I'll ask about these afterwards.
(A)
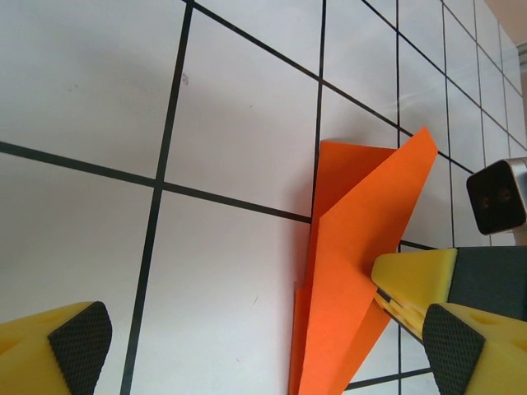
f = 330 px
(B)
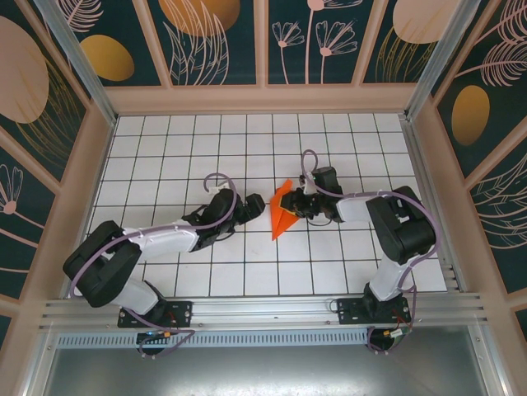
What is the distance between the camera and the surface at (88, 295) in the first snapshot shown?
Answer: 12.5 centimeters
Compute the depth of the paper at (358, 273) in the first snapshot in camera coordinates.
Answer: 18.1 centimeters
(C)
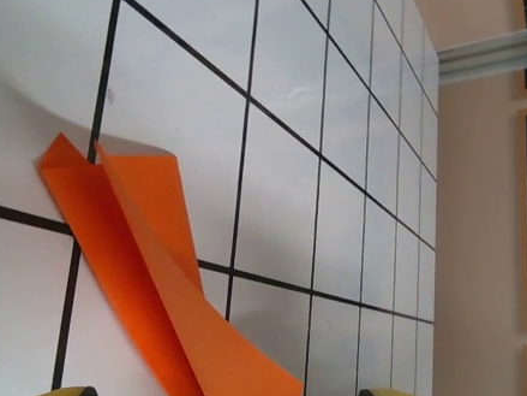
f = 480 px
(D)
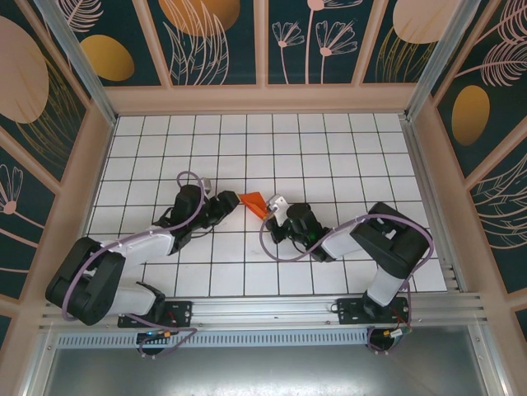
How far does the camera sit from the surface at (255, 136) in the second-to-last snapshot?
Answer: 28.0 centimeters
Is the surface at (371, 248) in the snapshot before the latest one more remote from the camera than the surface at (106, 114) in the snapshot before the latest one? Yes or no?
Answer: yes
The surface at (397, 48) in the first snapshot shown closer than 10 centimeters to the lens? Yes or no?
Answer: no
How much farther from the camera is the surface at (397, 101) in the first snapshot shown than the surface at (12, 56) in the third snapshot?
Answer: 13.8 centimeters
